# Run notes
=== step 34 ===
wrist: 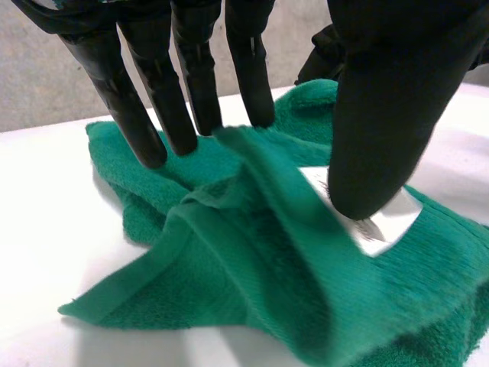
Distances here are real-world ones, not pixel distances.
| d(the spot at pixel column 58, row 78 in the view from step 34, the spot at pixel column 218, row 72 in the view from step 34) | 13.2 in. |
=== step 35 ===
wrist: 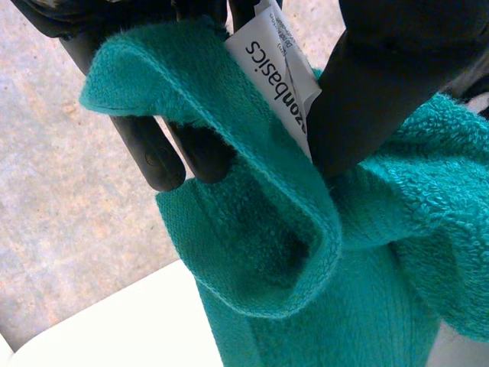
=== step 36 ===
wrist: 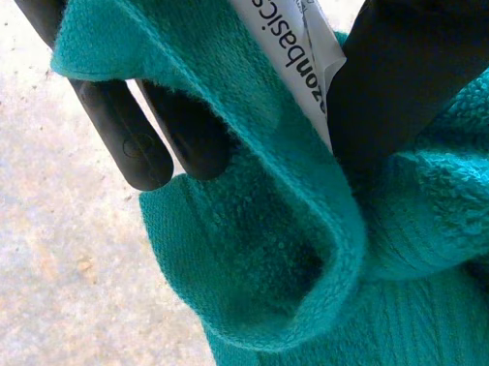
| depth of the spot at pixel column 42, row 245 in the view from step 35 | 24.8 in. |
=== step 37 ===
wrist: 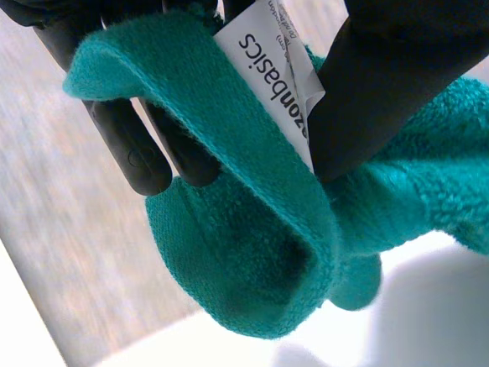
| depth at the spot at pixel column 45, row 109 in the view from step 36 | 27.7 in. |
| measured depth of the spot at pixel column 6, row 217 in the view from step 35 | 23.8 in. |
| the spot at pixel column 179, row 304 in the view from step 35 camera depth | 21.6 in. |
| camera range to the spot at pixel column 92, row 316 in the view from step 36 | 25.8 in. |
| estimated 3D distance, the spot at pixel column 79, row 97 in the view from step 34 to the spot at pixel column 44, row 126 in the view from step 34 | 3.6 in. |
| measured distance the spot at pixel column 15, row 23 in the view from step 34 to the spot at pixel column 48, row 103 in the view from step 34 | 5.5 in. |
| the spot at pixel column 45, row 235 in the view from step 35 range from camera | 24.8 in. |
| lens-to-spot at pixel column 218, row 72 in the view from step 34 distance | 28.2 in. |
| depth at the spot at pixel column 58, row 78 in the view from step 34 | 23.2 in. |
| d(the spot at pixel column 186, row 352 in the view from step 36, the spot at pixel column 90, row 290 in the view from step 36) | 8.0 in. |
